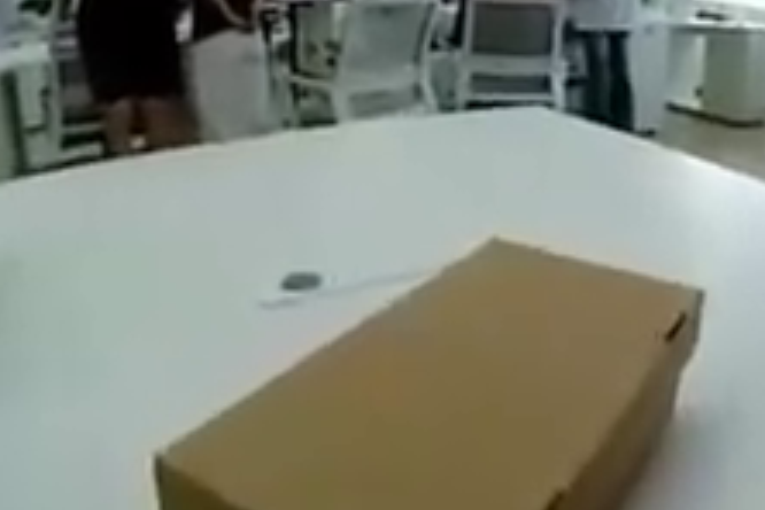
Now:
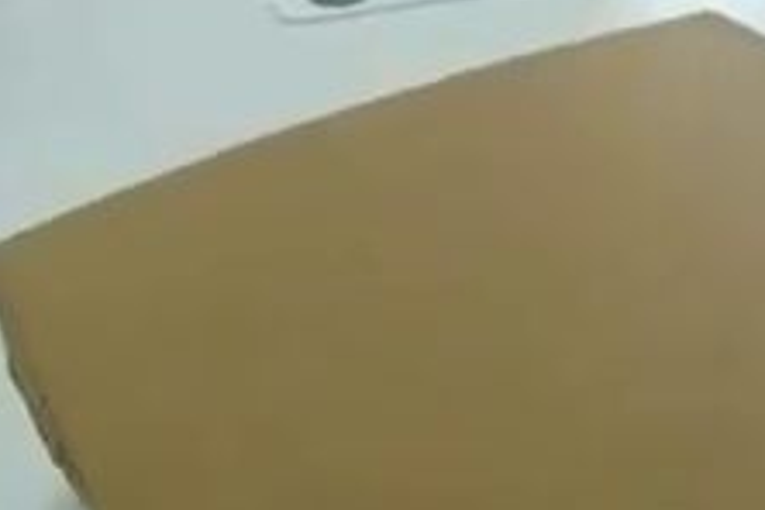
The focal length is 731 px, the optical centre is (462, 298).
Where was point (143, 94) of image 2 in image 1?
[151, 362]
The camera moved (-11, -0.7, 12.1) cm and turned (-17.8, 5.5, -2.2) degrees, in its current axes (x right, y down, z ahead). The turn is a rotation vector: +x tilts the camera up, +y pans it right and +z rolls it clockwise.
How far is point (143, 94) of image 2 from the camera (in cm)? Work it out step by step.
In image 1: (151, 362)
Lens distortion: too large to triangulate
Estimated depth ≈ 37.2 cm
